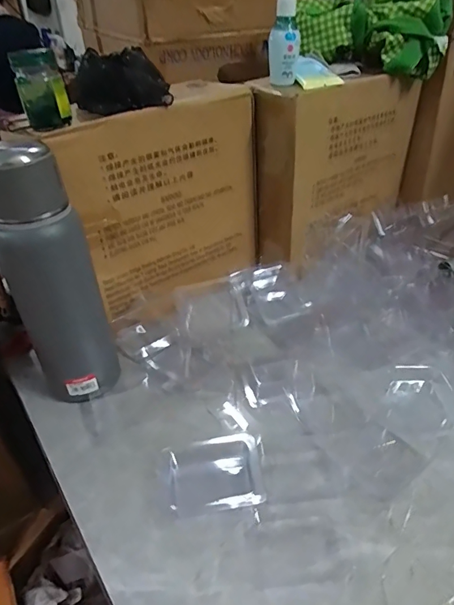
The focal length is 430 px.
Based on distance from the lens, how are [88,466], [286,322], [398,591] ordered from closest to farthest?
[398,591] < [88,466] < [286,322]

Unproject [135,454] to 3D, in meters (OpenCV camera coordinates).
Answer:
(-0.094, 0.157, 0.443)

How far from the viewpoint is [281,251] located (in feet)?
2.162

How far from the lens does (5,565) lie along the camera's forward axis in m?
0.611

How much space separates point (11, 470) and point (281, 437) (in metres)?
0.473

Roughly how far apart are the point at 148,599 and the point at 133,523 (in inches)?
2.56

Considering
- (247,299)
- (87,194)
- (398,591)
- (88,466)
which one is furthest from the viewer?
(247,299)

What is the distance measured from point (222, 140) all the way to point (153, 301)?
232 millimetres

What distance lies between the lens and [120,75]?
1.562ft

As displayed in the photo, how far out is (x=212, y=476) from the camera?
413 millimetres

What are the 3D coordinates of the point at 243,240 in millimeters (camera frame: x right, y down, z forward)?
(26, -94, 663)

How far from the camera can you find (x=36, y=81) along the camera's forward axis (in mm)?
435

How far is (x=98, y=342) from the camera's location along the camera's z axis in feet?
1.621

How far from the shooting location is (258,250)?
679 millimetres

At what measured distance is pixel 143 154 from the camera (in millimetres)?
503

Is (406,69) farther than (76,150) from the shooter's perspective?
Yes

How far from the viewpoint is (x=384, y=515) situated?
0.373 m

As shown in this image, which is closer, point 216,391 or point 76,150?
point 76,150

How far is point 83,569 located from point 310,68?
787mm

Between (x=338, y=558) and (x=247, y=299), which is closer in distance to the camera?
(x=338, y=558)

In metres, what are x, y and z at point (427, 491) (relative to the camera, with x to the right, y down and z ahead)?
(0.184, 0.173, 0.387)

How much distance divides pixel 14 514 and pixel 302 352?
0.569m

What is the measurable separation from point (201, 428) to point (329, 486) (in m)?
0.143
